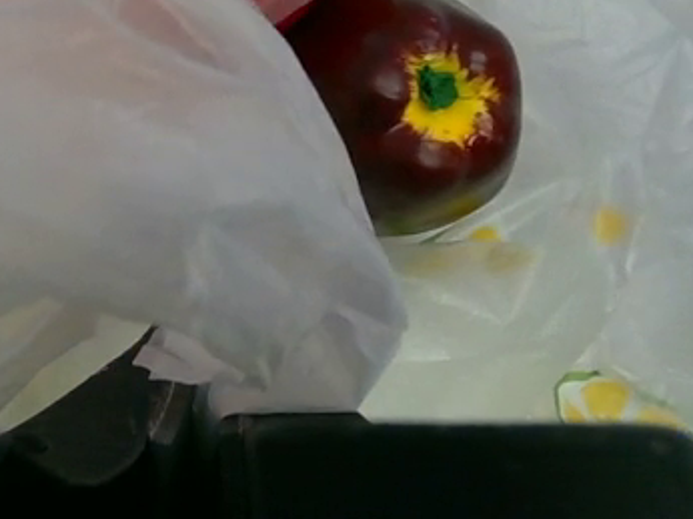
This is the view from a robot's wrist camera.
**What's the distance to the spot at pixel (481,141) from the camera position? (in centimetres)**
About 18.9 cm

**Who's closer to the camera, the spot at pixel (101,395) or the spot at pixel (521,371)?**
The spot at pixel (101,395)

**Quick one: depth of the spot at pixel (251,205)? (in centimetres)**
About 12.2 cm

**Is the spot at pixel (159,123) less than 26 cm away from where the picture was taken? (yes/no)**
Yes

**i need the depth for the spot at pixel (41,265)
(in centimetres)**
About 12.9 cm

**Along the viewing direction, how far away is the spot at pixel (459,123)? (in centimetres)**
About 18.6 cm

